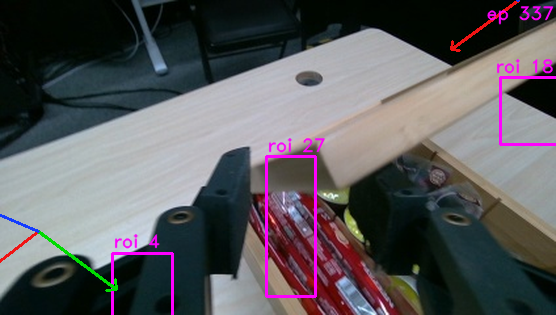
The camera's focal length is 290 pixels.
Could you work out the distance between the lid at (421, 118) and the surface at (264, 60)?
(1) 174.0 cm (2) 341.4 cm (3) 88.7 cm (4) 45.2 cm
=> 1
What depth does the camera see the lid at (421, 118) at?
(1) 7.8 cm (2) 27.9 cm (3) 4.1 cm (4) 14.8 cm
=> 1
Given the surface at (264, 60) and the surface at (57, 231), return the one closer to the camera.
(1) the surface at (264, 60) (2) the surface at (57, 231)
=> 2
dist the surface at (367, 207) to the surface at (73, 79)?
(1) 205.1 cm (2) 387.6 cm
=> 1
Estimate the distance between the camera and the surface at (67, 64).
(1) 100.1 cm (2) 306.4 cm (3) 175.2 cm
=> 3
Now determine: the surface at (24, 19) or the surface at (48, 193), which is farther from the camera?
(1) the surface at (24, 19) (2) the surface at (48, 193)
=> 1
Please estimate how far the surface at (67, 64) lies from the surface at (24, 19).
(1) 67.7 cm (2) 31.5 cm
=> 2
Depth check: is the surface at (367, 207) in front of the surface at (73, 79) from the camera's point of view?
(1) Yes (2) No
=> 1
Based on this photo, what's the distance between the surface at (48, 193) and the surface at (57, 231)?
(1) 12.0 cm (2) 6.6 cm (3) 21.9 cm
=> 2
